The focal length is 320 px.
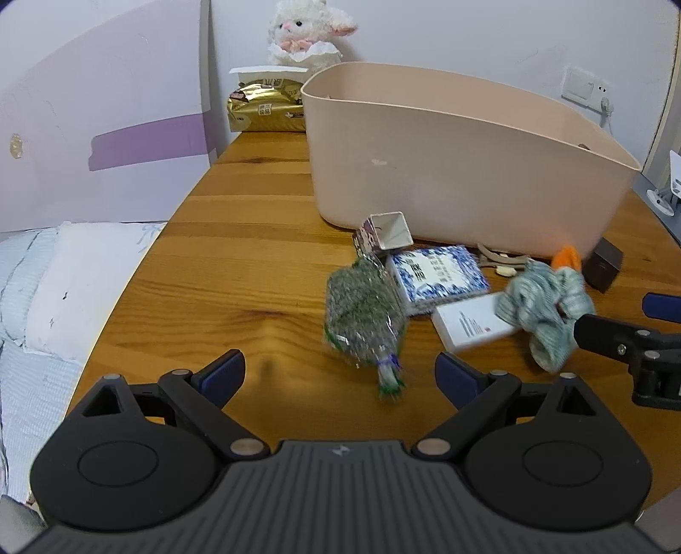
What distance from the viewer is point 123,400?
70 mm

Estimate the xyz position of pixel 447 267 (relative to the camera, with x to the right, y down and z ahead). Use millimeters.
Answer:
(73, -7, 213)

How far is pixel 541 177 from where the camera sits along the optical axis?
7.21 inches

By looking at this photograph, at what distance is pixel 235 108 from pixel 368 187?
33.1 centimetres

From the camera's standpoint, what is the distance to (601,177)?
168mm

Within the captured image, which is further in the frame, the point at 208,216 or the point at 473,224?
the point at 208,216

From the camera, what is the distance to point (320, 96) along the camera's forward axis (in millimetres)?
261

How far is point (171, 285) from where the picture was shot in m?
0.231

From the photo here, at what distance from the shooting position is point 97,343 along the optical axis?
188 mm

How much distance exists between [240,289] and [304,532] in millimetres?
207

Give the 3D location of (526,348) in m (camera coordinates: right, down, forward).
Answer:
(0.129, 0.050, 0.193)

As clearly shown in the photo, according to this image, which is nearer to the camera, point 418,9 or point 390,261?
point 390,261

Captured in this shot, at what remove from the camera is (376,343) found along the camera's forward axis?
0.178 metres

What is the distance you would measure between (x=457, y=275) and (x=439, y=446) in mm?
164

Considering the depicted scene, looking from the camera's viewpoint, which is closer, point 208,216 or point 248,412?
point 248,412

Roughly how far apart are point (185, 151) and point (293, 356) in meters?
0.586

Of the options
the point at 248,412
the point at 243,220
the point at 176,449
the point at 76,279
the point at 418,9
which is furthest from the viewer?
the point at 76,279

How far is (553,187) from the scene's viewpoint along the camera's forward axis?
0.612 feet

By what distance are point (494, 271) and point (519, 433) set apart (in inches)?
8.18

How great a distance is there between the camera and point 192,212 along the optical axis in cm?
30.0

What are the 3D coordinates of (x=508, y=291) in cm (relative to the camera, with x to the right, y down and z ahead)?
(10.1, 0.8, 17.4)

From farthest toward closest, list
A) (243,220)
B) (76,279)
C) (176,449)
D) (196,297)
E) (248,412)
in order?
(76,279), (243,220), (196,297), (248,412), (176,449)

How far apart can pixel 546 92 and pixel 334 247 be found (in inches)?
26.50
